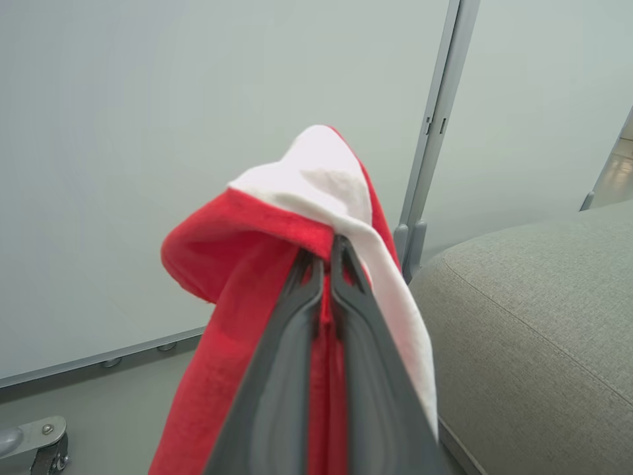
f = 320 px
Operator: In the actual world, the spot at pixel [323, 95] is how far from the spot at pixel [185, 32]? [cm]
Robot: 22.9 cm.
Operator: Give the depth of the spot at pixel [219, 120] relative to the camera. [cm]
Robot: 48.1 cm.
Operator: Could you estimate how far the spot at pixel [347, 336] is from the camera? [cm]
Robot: 7.1 cm.
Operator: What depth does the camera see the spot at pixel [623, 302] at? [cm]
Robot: 39.4 cm.
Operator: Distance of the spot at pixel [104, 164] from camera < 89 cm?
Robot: Yes.
